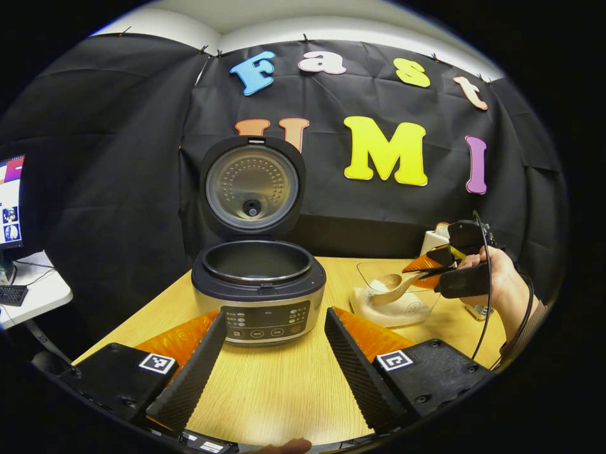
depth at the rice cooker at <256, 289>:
22.6 cm
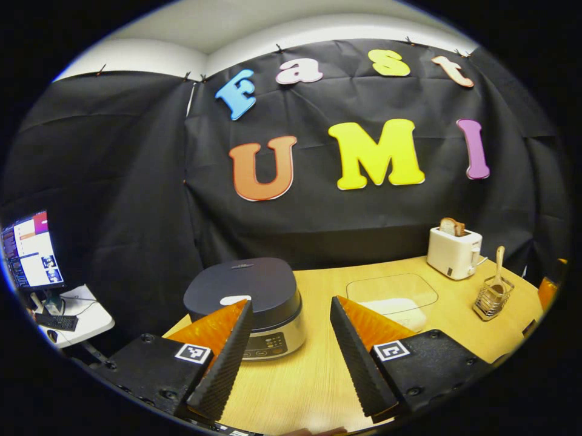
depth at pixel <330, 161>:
68.5 cm
